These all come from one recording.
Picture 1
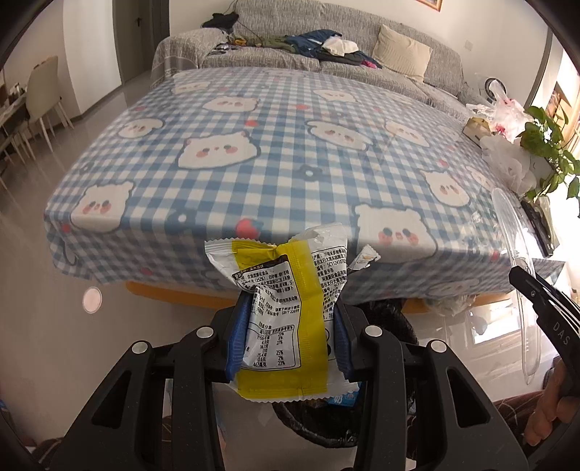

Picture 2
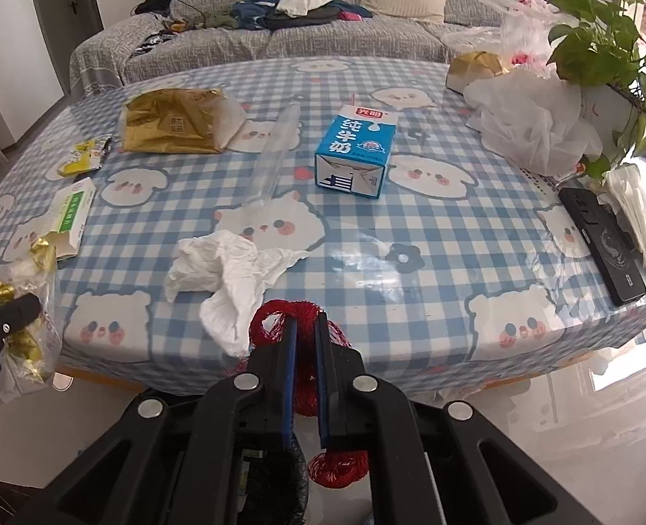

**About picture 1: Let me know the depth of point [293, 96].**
38.4 centimetres

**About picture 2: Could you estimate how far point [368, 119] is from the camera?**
29.8 centimetres

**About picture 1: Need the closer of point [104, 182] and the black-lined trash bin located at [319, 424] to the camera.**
point [104, 182]

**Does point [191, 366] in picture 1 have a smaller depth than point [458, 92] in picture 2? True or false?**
true

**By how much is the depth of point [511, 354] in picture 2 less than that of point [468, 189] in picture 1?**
7.3 centimetres

